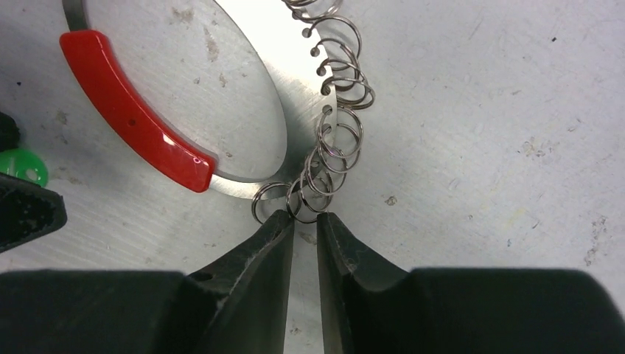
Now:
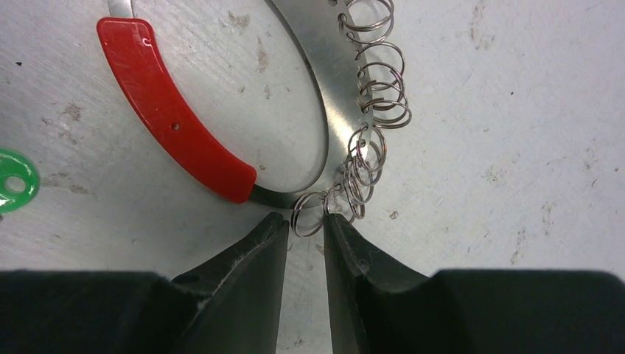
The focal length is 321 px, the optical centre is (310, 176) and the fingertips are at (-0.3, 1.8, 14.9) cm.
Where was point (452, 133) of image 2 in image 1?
[462, 101]
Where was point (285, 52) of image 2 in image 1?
[234, 38]
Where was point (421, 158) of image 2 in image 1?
[418, 133]
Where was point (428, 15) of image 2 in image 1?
out of view
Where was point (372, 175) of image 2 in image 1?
[345, 160]
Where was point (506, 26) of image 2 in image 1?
out of view
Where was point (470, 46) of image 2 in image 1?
out of view
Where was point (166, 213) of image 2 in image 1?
[147, 200]
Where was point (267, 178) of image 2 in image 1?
[235, 165]
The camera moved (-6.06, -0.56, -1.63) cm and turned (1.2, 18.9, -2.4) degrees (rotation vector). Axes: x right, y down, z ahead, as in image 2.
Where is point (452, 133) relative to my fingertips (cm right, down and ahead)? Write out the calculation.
Same point in image 1: (462, 101)
Lens distortion: small
With the camera's turn undone = (462, 101) rotated by (-1.2, -18.9, 2.4) degrees = (348, 118)
Parallax in x = 348 - 452 = -104 px
Pixels from centre = 348 - 310 = 38 px
Depth = (focal length * move right - pixels from centre * move ahead) / parallax = (321 * (-6.06) - 38 * (-1.63)) / (-104) = (-1945.26 - (-61.94)) / (-104) = -1883.32 / (-104) = 18.1 cm
Right of the camera = (x - centre x) * depth / focal length = (452 - 310) * 18.1 / 321 = 8.0 cm
Down from the camera = (y - centre y) * depth / focal length = (133 - 176) * 18.1 / 321 = -2.4 cm
Offset = (right, down, depth) - fingertips = (8.0, -2.4, 18.1) - (-0.3, 1.8, 14.9) = (8.3, -4.2, 3.2) cm
Would closing now pinch that exact spot? no
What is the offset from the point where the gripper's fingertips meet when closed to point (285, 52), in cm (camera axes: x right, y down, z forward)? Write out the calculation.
Same point in image 1: (234, 38)
Lens distortion: small
With the camera's turn undone = (234, 38) rotated by (-1.2, -18.9, 2.4) degrees = (116, 21)
Parallax in x = 116 - 285 = -169 px
Pixels from centre = 116 - 310 = -194 px
Depth = (focal length * move right - pixels from centre * move ahead) / parallax = (321 * (-6.06) - (-194) * (-1.63)) / (-169) = (-1945.26 - 316.22) / (-169) = -2261.48 / (-169) = 13.4 cm
Right of the camera = (x - centre x) * depth / focal length = (285 - 310) * 13.4 / 321 = -1.0 cm
Down from the camera = (y - centre y) * depth / focal length = (52 - 176) * 13.4 / 321 = -5.2 cm
Offset = (right, down, depth) - fingertips = (-1.0, -5.2, 13.4) - (-0.3, 1.8, 14.9) = (-0.7, -7.0, -1.5) cm
Would closing now pinch that exact spot? no
